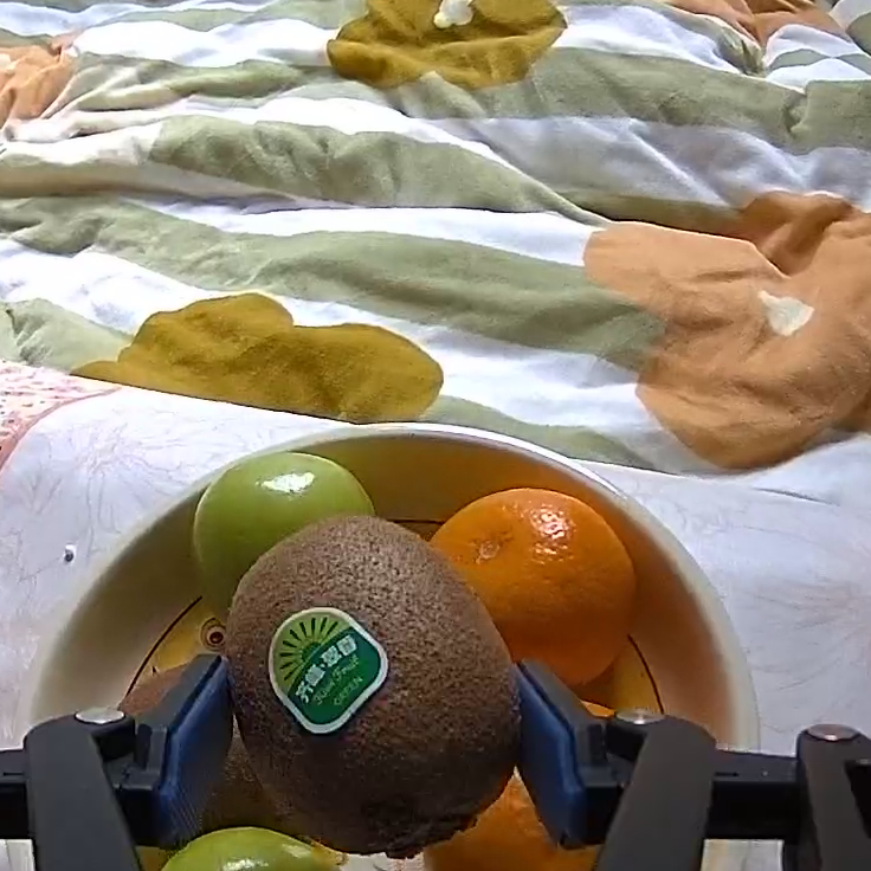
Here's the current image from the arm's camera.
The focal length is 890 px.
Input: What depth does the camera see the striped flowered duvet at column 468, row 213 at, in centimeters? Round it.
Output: 63 centimeters
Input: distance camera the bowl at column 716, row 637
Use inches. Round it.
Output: 8 inches
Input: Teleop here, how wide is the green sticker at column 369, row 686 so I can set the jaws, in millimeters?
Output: 17 millimeters
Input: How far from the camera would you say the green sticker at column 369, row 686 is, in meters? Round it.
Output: 0.12 meters
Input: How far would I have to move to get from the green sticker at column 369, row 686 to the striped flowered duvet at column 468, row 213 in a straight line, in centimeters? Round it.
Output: 57 centimeters
